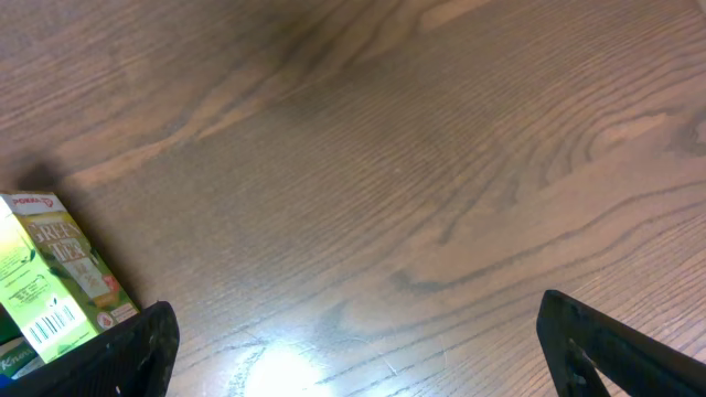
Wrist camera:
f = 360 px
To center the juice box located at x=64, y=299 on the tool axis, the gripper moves 19 centimeters to the left and 9 centimeters down.
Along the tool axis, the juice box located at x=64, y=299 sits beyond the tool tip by 11 centimeters.
